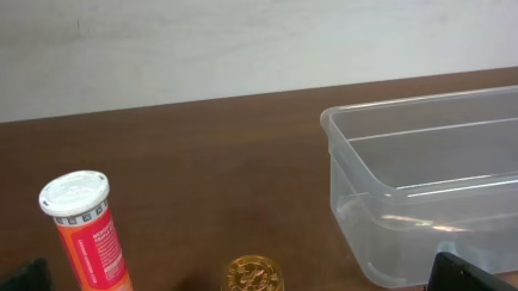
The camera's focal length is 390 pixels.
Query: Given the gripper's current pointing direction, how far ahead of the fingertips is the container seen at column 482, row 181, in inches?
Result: About 5.7 in, forward only.
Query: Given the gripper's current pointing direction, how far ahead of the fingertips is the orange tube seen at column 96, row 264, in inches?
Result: About 3.4 in, forward only.
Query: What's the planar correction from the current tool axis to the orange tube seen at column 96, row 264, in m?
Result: Go 0.079 m to the left and 0.080 m down.
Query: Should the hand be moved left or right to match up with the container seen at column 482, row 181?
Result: From what I can see, right.
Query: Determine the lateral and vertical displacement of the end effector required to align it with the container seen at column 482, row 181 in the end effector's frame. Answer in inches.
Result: Aligning the claw with the container seen at column 482, row 181 in the end effector's frame takes 6.2 in to the right and 2.5 in down.
